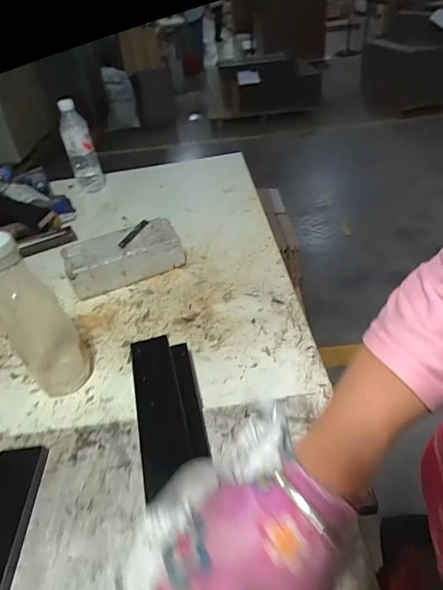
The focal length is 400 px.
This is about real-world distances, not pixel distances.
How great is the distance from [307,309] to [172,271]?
4.668 ft

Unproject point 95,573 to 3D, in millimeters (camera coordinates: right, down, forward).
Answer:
(-115, 255, 363)

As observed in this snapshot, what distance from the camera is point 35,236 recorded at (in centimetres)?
91.1

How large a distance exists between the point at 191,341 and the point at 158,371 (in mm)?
132

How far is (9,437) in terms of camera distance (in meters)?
0.489

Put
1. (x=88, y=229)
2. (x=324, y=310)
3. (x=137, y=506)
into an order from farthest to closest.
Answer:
(x=324, y=310), (x=88, y=229), (x=137, y=506)

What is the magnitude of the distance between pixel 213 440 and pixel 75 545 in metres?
0.168

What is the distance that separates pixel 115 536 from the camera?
1.264 feet

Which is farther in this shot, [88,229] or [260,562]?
[88,229]

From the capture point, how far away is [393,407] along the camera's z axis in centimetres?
28.1

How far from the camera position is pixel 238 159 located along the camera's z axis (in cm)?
117.5

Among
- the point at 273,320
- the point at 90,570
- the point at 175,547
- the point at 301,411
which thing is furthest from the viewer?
the point at 273,320

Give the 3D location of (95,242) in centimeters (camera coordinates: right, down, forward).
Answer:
(-23.6, -9.9, 74.3)

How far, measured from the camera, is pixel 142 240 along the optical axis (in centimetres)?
74.9

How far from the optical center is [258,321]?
24.48 inches

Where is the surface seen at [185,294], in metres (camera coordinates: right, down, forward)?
(-0.064, -0.002, 0.706)

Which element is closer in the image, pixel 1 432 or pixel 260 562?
pixel 260 562

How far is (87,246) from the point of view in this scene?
73.7 cm

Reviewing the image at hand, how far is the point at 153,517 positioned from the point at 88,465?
16.1cm

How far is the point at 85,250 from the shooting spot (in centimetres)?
72.8

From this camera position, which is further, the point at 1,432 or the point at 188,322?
the point at 188,322

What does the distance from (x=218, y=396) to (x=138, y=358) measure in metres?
0.115

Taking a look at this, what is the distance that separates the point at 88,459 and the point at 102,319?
0.886ft
